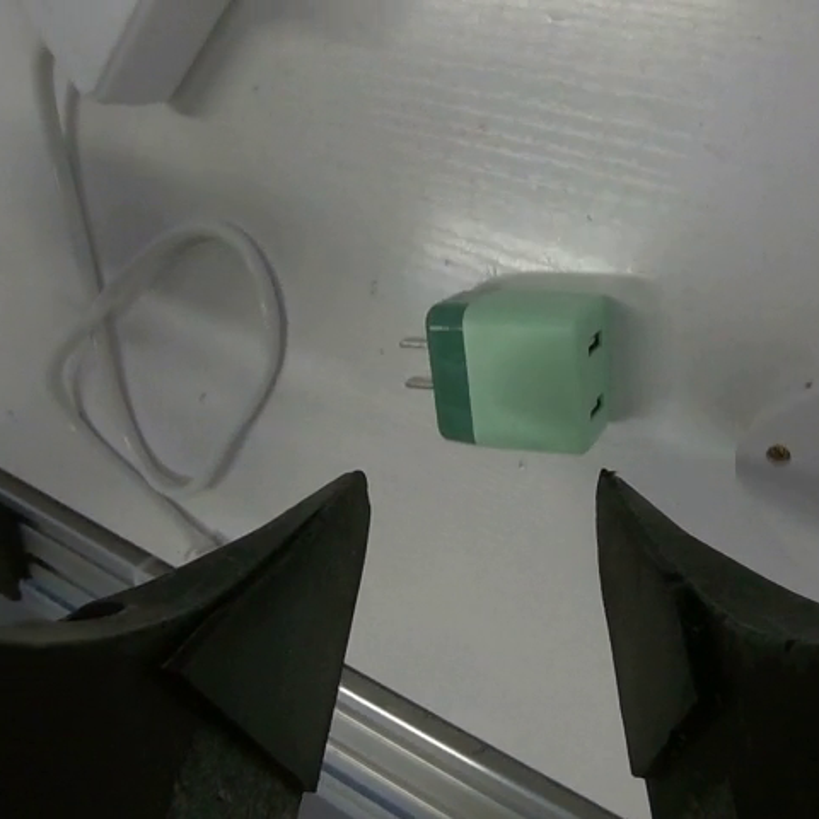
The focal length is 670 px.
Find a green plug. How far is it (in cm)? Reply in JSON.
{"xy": [517, 354], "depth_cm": 17.4}
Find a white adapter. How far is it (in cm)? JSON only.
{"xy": [127, 52], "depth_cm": 19.3}
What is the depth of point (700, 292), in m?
0.17
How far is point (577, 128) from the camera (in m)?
0.17
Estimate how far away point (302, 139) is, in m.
0.21
